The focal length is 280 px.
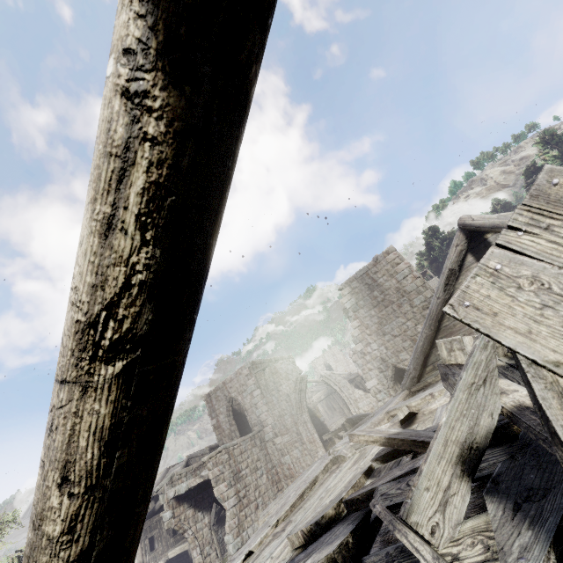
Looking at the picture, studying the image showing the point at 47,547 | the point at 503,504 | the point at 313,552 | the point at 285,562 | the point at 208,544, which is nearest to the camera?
the point at 47,547

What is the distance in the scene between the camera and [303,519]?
3.33m

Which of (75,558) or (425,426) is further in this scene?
(425,426)

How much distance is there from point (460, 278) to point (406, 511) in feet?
28.0

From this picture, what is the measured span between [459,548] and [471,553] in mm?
73

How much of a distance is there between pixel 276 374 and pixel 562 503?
66.1ft

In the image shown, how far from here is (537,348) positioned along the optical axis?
0.74m

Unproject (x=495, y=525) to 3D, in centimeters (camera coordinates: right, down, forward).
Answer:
(84, 95, 110)

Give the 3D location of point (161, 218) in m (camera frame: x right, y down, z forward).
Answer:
(-0.36, -0.19, 0.85)

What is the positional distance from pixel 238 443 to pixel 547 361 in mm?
20264

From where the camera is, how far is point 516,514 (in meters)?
1.10

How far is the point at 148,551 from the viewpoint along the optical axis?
70.7 feet

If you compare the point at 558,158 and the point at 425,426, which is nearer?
the point at 425,426

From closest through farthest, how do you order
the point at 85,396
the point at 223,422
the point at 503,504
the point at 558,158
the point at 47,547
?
the point at 85,396 → the point at 47,547 → the point at 503,504 → the point at 223,422 → the point at 558,158

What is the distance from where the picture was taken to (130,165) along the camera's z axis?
81 cm

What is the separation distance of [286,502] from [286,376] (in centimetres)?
1614

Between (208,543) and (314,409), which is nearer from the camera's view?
(208,543)

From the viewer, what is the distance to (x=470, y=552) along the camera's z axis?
1.12 m

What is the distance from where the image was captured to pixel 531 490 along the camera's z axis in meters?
1.17

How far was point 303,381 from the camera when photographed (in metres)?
19.1

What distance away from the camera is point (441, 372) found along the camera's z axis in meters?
2.54

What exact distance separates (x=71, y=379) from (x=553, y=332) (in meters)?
1.41

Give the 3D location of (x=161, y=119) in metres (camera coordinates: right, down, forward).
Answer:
(-0.34, -0.46, 0.79)
